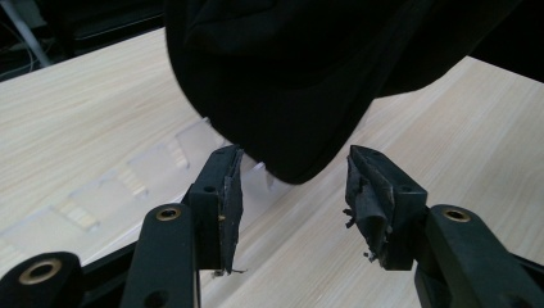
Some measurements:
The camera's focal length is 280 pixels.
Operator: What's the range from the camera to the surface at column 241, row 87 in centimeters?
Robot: 18.9 cm
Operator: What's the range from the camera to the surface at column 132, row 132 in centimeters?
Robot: 30.7 cm
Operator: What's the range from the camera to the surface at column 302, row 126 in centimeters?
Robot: 16.3 cm
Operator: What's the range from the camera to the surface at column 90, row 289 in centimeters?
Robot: 6.2 cm
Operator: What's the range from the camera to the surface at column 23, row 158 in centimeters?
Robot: 28.1 cm
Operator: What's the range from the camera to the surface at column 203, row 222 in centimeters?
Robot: 7.6 cm
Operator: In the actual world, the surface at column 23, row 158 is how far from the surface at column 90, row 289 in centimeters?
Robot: 30.6 cm
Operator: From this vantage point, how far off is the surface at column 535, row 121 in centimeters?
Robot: 33.0 cm
